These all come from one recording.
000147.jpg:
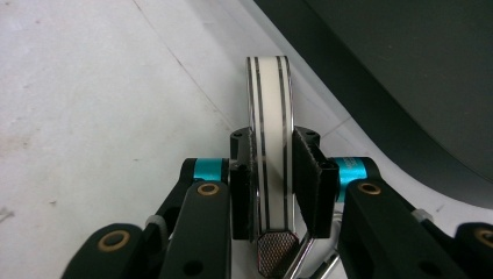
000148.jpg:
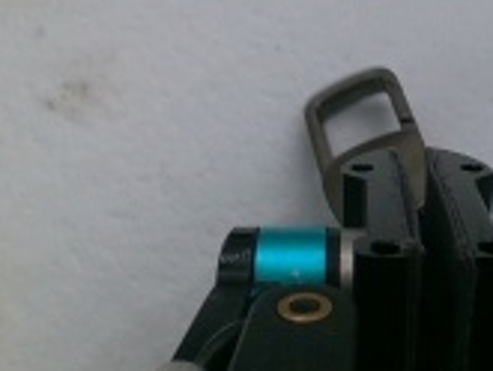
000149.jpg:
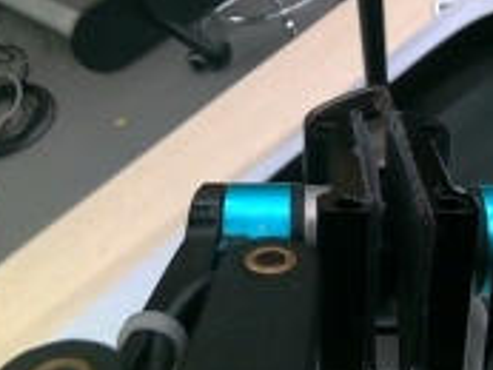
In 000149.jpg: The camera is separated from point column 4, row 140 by 1418 mm.
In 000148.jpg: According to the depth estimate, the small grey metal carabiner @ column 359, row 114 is 144 mm from the camera.
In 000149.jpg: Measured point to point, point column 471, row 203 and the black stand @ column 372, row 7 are 207 mm apart.
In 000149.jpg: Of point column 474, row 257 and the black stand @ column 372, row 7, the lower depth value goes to point column 474, row 257.
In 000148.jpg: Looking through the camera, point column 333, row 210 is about 122 mm away.
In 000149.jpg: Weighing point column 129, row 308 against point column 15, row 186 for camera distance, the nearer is point column 129, row 308.
